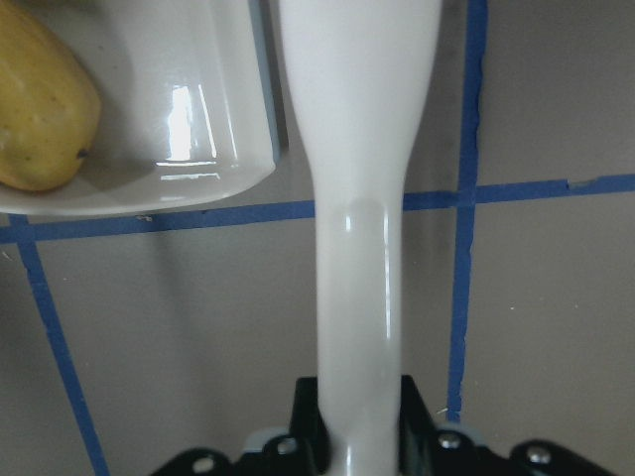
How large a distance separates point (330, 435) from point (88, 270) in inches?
7.33

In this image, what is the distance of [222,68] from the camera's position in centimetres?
21.7

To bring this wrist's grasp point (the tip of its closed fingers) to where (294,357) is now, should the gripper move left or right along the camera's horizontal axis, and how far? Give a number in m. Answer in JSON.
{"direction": "left", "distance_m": 0.027}

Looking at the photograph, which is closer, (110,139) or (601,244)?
(110,139)

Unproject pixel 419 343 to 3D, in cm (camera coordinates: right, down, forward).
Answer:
(6.1, 6.4, 28.2)

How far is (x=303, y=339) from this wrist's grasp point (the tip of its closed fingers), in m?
0.120

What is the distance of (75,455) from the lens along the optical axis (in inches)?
12.12

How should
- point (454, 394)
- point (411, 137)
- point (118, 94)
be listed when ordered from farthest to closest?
point (454, 394) → point (118, 94) → point (411, 137)

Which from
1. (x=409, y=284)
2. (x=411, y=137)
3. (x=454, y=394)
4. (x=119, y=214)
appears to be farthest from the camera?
(x=454, y=394)

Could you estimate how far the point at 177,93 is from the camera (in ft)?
0.721

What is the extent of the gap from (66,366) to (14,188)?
13.0 centimetres

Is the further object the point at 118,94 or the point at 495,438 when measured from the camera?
the point at 495,438

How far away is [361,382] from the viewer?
0.127 m

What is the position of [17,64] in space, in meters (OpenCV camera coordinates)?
(-0.116, -0.068, 0.177)

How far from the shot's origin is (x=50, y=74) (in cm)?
18.3

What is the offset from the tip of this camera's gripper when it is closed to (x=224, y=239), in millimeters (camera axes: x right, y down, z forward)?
(-64, -58, 91)

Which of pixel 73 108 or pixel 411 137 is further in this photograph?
pixel 73 108

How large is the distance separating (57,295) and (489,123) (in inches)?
9.98

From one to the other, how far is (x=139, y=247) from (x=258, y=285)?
6.8 cm

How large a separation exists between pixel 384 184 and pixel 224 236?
0.474 feet

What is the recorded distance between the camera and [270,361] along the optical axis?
0.283m

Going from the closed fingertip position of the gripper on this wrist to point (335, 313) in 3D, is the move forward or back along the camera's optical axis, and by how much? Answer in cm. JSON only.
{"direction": "back", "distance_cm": 3.3}

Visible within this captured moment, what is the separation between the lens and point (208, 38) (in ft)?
0.696

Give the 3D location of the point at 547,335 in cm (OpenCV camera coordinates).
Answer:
(14.1, 5.9, 28.3)

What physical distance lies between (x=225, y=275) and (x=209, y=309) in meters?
0.025

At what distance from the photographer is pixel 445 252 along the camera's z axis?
0.850 ft

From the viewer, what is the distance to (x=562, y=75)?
22.5 cm
